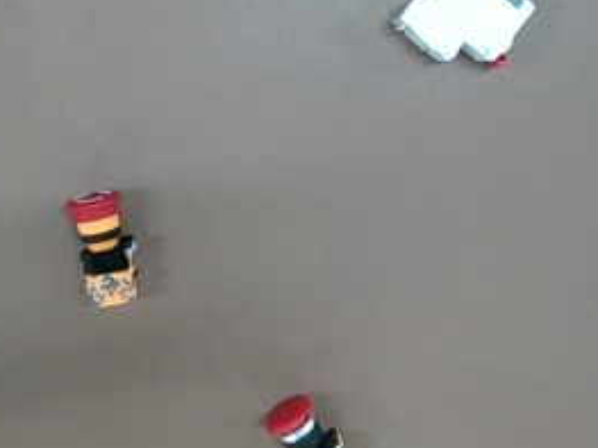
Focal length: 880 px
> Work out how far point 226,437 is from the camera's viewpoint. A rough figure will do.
0.65 meters.
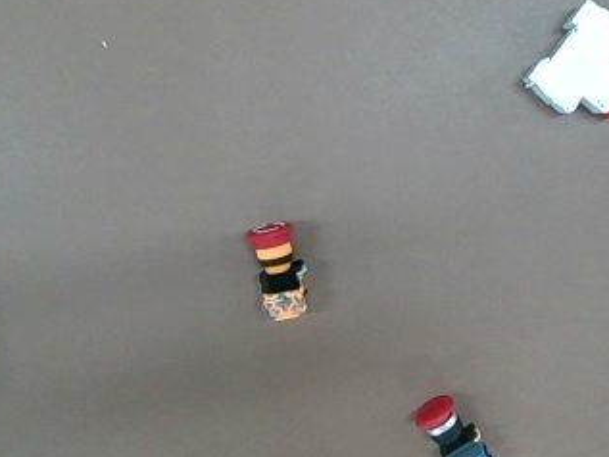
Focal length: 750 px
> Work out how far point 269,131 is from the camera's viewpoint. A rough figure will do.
0.62 meters.
